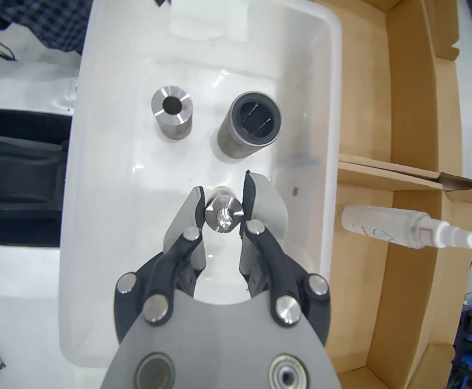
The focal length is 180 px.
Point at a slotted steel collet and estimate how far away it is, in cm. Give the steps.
Location: (173, 112)
Edges: (156, 120), (192, 104)
Apparent size = √((192 − 156)² + (120 − 104)²) = 39 px
Physical size ≈ 3.6 cm
Depth = focal length × physical size ÷ apparent size = 180 × 3.6 ÷ 39 = 16.6 cm
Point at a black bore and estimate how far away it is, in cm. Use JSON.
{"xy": [250, 122], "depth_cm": 18.6}
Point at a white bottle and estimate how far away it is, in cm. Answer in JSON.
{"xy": [390, 225], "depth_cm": 18.3}
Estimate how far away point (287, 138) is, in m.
0.210
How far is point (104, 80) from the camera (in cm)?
13.2
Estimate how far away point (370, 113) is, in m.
0.264
